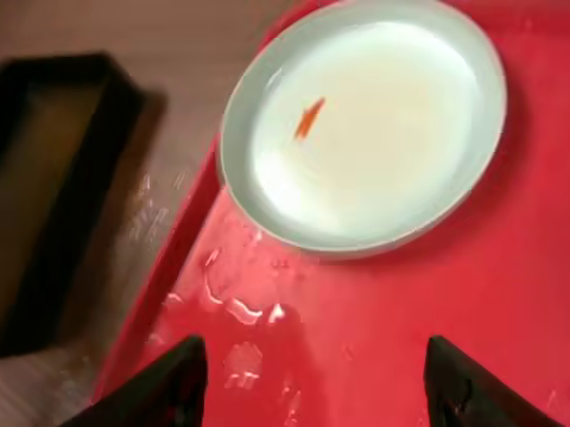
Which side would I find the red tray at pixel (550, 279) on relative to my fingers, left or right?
Right
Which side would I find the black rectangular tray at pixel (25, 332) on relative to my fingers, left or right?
Left
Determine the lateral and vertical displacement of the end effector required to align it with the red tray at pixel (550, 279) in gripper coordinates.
118 mm right, 41 mm down
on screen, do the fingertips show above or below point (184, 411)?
Above
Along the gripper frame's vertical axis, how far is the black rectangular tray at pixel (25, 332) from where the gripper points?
129 mm down
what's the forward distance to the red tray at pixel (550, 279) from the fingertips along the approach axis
92 mm
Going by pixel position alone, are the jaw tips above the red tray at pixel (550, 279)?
No
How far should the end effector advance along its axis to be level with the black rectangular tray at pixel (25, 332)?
148 mm
